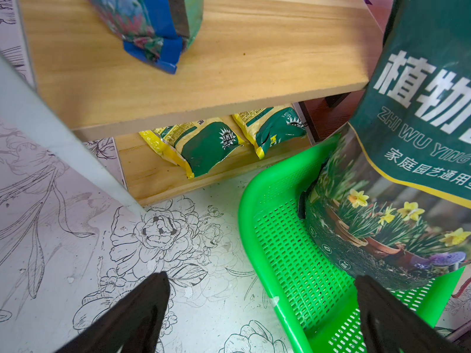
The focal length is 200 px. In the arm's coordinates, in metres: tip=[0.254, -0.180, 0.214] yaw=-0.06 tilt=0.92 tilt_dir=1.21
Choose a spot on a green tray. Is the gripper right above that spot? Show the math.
Green tray: pixel (248, 219)
Where the gripper would land: (206, 270)
Error right in the picture ≈ 0.027 m
Error up in the picture ≈ 0.050 m
Picture right, in the arm's axes = (cos(yaw), sin(yaw)) = (cos(-0.06), sin(-0.06)) = (0.998, -0.060)
Picture up, in the arm's axes = (-sin(yaw), cos(yaw)) = (0.060, 0.998)
Move = error right × picture right + error up × picture up = 0.027 × (0.998, -0.060) + 0.050 × (0.060, 0.998) = (0.030, 0.048) m
Target = tip + move = (0.254, -0.180) + (0.030, 0.048) = (0.284, -0.132) m
Length of the move = √(0.030² + 0.048²) = 0.057 m
Lined up (within 0.02 m)? 0.057 ≥ 0.02, so no
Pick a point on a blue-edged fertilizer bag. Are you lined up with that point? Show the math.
Blue-edged fertilizer bag: pixel (153, 27)
Where the gripper would land: (206, 270)
Error right in the picture ≈ -0.066 m
Error up in the picture ≈ 0.108 m
Picture right, in the arm's axes = (cos(yaw), sin(yaw)) = (cos(-0.06), sin(-0.06)) = (0.998, -0.060)
Picture up, in the arm's axes = (-sin(yaw), cos(yaw)) = (0.060, 0.998)
Move = error right × picture right + error up × picture up = -0.066 × (0.998, -0.060) + 0.108 × (0.060, 0.998) = (-0.059, 0.112) m
Target = tip + move = (0.254, -0.180) + (-0.059, 0.112) = (0.195, -0.068) m
Length of the move = √((-0.059)² + 0.112²) = 0.127 m
Lined up (within 0.02 m)? 0.127 ≥ 0.02, so no
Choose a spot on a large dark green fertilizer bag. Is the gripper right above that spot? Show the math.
Large dark green fertilizer bag: pixel (447, 122)
Where the gripper would land: (206, 270)
Error right in the picture ≈ 0.125 m
Error up in the picture ≈ 0.095 m
Picture right, in the arm's axes = (cos(yaw), sin(yaw)) = (cos(-0.06), sin(-0.06)) = (0.998, -0.060)
Picture up, in the arm's axes = (-sin(yaw), cos(yaw)) = (0.060, 0.998)
Move = error right × picture right + error up × picture up = 0.125 × (0.998, -0.060) + 0.095 × (0.060, 0.998) = (0.130, 0.087) m
Target = tip + move = (0.254, -0.180) + (0.130, 0.087) = (0.384, -0.093) m
Length of the move = √(0.130² + 0.087²) = 0.156 m
Lined up (within 0.02 m)? 0.156 ≥ 0.02, so no
